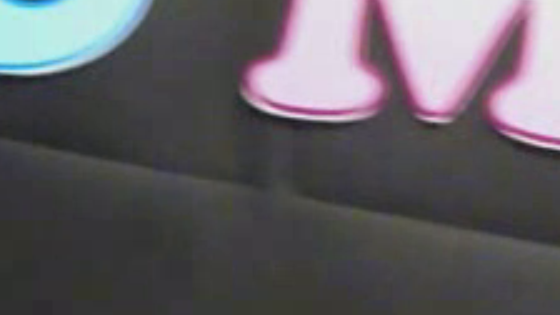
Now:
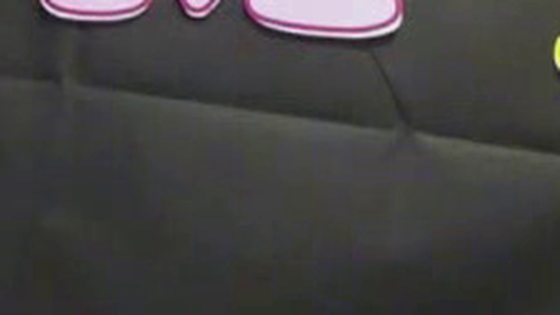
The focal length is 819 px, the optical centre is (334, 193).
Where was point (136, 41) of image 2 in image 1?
[360, 146]
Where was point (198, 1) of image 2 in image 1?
[434, 104]
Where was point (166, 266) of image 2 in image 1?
out of view
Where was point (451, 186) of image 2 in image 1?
out of view
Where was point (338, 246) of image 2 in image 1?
out of view
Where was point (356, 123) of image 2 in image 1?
out of view
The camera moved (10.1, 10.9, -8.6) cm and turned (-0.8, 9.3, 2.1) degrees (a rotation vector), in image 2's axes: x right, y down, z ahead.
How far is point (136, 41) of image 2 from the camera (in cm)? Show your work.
In image 1: (360, 146)
Lens distortion: too large to triangulate
Depth by eye ≈ 74.6 cm
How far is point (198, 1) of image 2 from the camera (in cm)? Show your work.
In image 1: (434, 104)
Lens distortion: too large to triangulate
Depth by eye ≈ 74.4 cm
